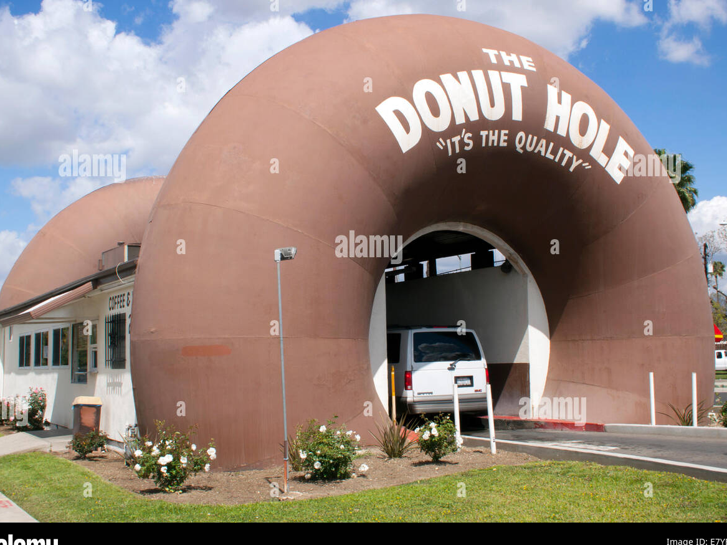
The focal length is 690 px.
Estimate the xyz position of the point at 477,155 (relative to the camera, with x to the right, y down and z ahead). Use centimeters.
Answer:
(188, -193, 1134)

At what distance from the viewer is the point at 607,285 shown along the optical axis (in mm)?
13081

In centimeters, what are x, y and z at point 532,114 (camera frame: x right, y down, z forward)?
(290, -271, 1178)

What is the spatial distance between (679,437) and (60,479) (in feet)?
30.0

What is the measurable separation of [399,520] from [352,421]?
3.47 metres

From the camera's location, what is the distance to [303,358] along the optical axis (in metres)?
8.94

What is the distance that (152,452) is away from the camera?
7.81m

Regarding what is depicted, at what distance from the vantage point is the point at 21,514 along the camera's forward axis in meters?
7.05

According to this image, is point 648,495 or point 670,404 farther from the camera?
point 670,404

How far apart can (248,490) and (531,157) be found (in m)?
7.41

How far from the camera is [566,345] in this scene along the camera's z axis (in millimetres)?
13446

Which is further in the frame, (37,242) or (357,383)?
(37,242)

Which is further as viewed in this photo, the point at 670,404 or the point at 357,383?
the point at 670,404

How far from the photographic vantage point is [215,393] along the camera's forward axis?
8.51 meters

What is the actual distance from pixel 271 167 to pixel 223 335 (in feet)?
7.54

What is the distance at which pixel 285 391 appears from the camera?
8390mm

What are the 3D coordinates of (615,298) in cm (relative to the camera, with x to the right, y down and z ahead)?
(481, 50, 1312)

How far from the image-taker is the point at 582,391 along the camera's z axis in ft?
43.3

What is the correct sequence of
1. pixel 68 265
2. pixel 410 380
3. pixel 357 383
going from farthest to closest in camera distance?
pixel 68 265 → pixel 410 380 → pixel 357 383

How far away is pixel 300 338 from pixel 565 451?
3.79m

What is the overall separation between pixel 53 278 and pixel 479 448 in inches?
536
